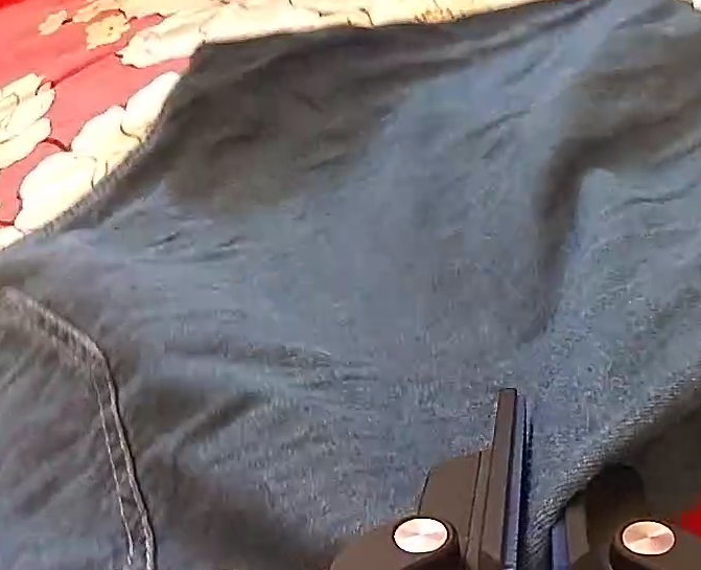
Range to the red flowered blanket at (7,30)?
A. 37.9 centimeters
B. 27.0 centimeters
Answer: A
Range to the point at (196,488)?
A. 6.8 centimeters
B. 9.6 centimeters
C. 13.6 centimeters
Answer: C
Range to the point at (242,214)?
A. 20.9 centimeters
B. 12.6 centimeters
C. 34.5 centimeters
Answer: A
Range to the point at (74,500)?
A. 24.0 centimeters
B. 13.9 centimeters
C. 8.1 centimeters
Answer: B
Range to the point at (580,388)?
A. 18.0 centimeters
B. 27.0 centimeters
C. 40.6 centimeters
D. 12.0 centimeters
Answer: D
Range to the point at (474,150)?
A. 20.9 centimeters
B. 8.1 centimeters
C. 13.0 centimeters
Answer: A
